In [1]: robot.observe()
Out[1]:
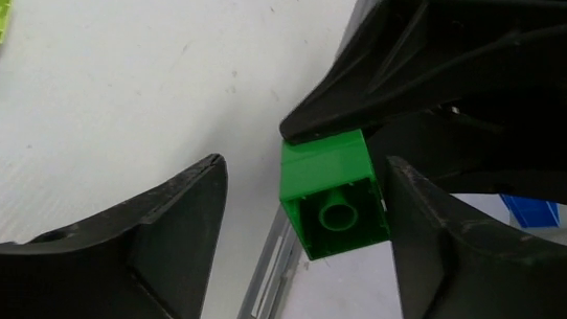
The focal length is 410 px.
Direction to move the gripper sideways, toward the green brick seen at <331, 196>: right.
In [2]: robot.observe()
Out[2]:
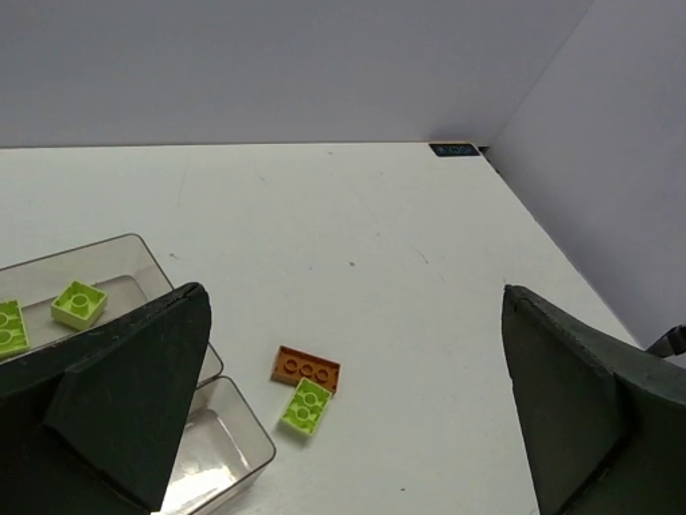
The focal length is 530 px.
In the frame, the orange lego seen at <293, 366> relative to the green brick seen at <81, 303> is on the right.
